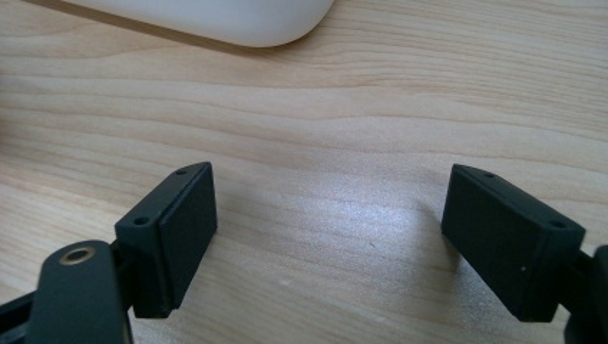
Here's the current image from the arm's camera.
Has the surface at column 56, row 247 got more than 50mm of space between it and the camera? Reply YES or NO.
YES
For this image, determine the depth of the surface at column 385, row 306.
90mm
depth from camera for the surface at column 585, row 179
110mm
